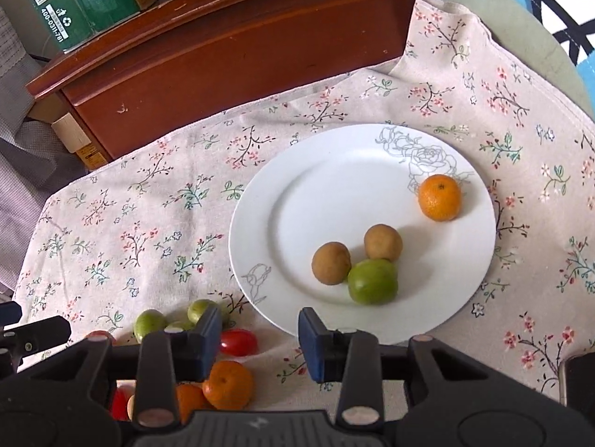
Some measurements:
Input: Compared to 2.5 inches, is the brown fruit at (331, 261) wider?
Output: No.
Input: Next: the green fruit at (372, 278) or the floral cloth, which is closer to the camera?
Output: The green fruit.
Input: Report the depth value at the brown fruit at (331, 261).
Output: 8.7 inches.
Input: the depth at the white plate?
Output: 11.3 inches.
